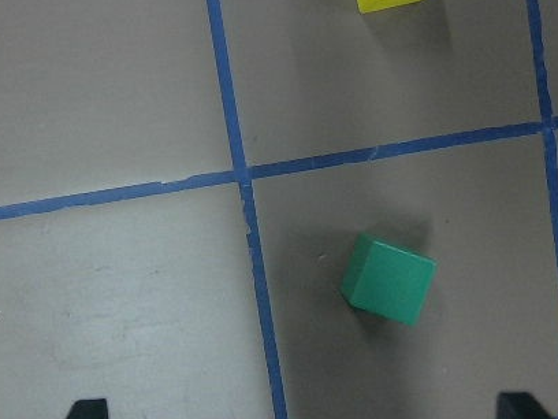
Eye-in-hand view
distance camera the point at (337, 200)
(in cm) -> The depth is 49.5 cm.
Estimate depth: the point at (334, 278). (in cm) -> Looks like 50.1 cm.
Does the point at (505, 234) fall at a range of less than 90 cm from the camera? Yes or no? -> yes
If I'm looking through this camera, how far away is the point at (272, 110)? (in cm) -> Looks like 48.3 cm.
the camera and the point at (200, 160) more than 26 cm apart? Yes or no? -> yes
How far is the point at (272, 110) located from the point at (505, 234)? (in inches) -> Roughly 8.2 in in a straight line.
